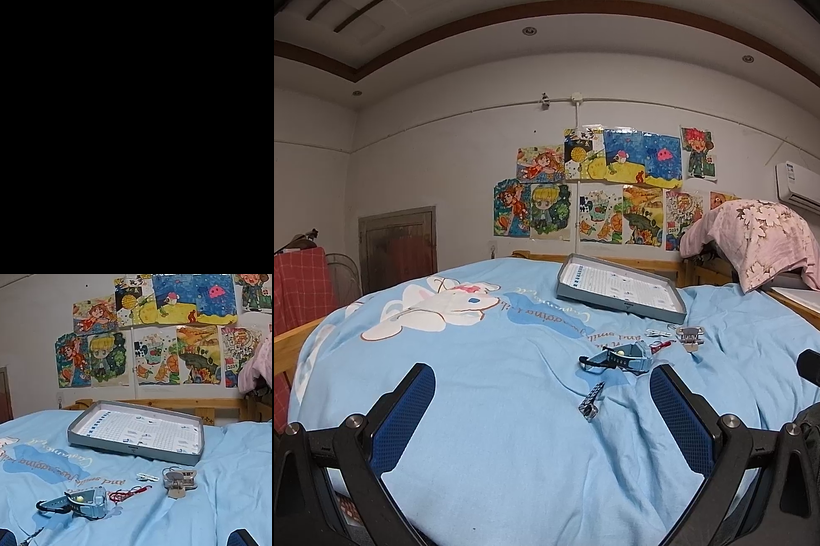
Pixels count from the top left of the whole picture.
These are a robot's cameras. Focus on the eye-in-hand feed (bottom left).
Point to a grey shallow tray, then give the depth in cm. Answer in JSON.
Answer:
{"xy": [134, 446], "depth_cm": 60.1}

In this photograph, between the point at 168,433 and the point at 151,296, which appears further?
the point at 151,296

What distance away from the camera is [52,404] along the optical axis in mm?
1753

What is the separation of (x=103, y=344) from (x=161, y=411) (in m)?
0.941

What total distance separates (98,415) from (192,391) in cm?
87.0

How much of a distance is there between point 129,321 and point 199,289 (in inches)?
19.62

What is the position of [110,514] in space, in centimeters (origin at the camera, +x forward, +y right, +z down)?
(33.5, -3.7, 14.8)

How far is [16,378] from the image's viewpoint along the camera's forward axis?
5.878ft

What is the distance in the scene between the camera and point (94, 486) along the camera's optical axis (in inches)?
18.29

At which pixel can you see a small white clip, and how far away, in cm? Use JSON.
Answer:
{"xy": [146, 476], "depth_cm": 48.5}

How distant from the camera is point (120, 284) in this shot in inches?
59.73

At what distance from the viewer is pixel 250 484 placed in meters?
0.388

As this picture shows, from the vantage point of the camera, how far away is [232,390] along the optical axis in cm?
146.3

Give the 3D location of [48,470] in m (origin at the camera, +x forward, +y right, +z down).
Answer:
(0.481, -0.179, 0.121)

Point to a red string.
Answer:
(130,493)

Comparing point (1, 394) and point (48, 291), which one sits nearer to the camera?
point (48, 291)

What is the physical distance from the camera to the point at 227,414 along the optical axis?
4.793 feet

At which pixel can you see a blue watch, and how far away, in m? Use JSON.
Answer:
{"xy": [83, 504], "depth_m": 0.360}

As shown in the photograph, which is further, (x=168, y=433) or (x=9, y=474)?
(x=168, y=433)

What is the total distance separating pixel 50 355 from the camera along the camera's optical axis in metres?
1.694

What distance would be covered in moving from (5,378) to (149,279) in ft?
4.296
